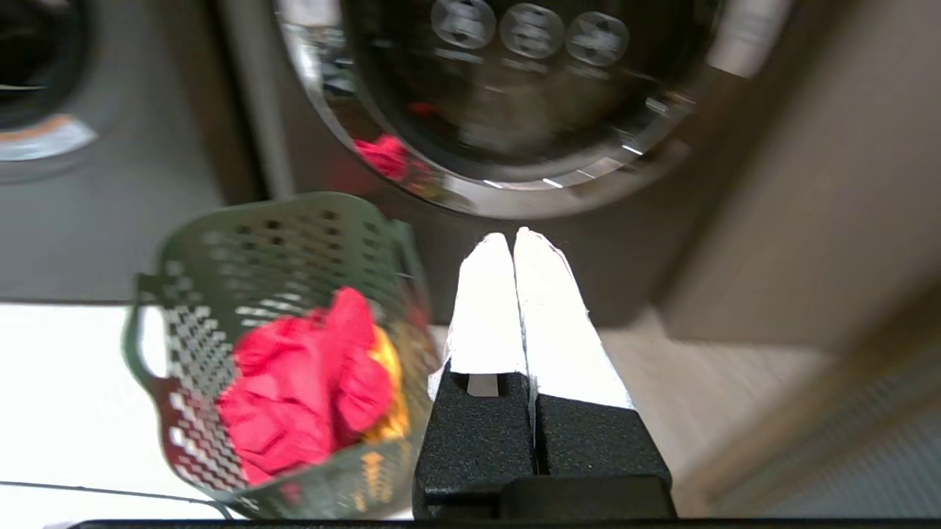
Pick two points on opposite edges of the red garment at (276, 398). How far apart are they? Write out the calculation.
True span ≈ 20.2 cm
Edge pixels: (223, 420), (372, 359)
Span in pixels = sqrt((372 - 223)^2 + (420 - 359)^2) = 161 px
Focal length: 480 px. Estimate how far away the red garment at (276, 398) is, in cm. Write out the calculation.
Distance = focal length * true span / span in pixels = 480 * 20.2 / 161 = 60.2 cm
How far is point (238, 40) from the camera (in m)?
0.542
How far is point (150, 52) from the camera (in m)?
0.553
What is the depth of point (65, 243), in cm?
73.6
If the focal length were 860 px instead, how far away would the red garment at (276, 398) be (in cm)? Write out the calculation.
Distance = focal length * true span / span in pixels = 860 * 20.2 / 161 = 107.9 cm
